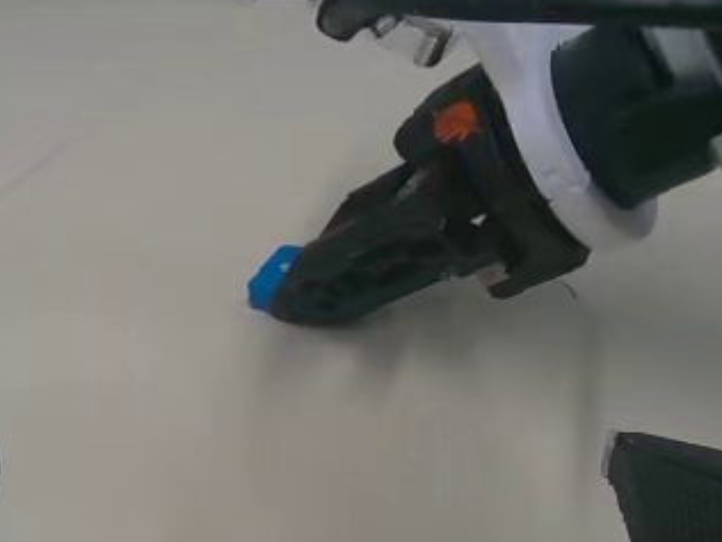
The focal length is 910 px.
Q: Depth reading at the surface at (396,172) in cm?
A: 29.9
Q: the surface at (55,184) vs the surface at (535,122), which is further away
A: surface at (55,184)
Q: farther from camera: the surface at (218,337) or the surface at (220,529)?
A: surface at (218,337)
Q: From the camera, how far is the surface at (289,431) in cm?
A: 26.9
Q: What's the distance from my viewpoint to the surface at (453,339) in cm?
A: 31.0
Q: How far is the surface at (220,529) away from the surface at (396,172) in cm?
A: 12.9
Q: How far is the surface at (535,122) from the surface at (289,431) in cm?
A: 11.1
